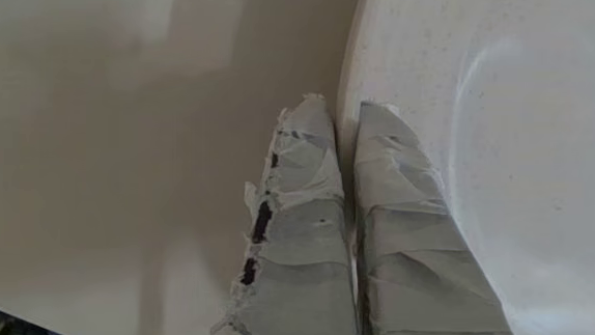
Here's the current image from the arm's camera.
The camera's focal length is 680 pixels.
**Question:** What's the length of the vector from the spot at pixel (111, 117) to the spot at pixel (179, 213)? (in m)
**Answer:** 0.027 metres

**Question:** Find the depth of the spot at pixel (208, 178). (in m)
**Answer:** 0.159 metres

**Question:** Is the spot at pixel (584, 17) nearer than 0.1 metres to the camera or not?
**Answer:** no

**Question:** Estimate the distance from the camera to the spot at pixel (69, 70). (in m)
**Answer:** 0.143 metres

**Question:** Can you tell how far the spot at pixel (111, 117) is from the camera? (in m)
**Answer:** 0.148 metres

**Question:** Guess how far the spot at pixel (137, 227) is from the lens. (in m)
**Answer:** 0.156 metres

